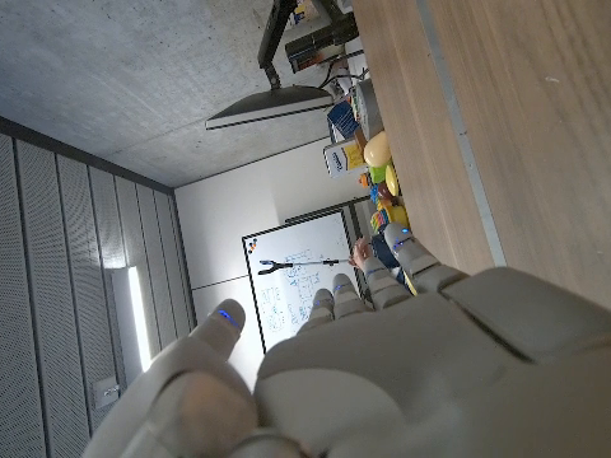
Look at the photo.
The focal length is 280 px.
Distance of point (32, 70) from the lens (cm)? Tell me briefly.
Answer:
About 107.4 cm.
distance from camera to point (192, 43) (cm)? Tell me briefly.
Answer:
117.5 cm from the camera.
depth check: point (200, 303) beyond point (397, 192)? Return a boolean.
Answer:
true
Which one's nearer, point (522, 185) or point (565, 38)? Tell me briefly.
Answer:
Point (565, 38) is closer.
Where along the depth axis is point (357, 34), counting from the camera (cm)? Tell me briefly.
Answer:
That's 63.3 cm.
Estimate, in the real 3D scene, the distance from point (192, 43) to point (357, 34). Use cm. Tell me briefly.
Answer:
Just about 85.3 cm.
